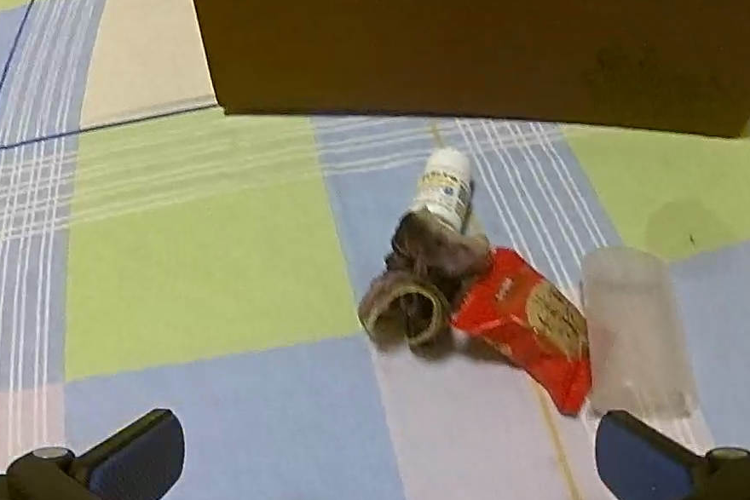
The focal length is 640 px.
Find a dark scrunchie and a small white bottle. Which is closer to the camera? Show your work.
Dark scrunchie: at (417, 287), depth ≈ 25.4 cm
Small white bottle: at (444, 181), depth ≈ 31.4 cm
Depths: 25.4 < 31.4
Answer: dark scrunchie
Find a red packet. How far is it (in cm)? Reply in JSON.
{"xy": [527, 321], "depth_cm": 26.3}
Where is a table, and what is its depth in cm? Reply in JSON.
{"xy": [199, 266], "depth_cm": 31.5}
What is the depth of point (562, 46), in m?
0.32
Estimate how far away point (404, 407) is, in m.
0.28
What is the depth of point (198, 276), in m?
0.31
